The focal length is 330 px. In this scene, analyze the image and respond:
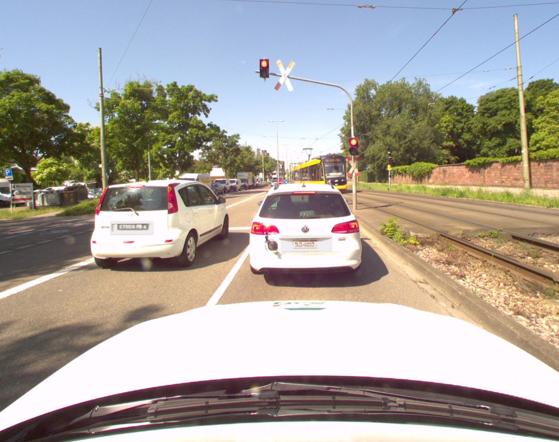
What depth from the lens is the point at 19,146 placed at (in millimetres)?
26202

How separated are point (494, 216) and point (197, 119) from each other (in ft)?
116

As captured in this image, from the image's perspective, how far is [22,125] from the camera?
20.7m

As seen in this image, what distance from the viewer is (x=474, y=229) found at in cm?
786

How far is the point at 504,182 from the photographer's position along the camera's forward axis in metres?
22.4

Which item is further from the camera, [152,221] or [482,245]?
[482,245]

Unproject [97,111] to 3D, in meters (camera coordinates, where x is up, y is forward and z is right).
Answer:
(8.17, 24.22, -13.50)

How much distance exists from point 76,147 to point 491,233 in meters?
30.9

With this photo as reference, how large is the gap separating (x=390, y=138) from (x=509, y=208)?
39.5 meters

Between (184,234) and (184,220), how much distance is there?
27cm

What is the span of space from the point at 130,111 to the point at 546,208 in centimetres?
2424

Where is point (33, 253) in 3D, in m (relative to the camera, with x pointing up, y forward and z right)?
(-0.68, 8.15, -5.74)

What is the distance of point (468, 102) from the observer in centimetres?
7162

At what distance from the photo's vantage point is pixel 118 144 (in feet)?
73.4

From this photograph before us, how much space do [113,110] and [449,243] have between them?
24.1 m

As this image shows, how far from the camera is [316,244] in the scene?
485cm

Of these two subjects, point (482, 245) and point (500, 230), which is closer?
point (482, 245)

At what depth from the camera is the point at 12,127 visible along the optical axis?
824 inches

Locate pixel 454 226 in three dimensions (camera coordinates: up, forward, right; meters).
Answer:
(-0.11, 8.26, 4.51)

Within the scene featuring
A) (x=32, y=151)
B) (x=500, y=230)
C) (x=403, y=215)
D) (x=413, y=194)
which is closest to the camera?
(x=500, y=230)

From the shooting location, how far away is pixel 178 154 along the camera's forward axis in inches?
1456

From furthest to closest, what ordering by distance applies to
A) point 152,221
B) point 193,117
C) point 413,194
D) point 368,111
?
point 368,111 → point 193,117 → point 413,194 → point 152,221

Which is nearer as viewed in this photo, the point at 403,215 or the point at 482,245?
the point at 482,245
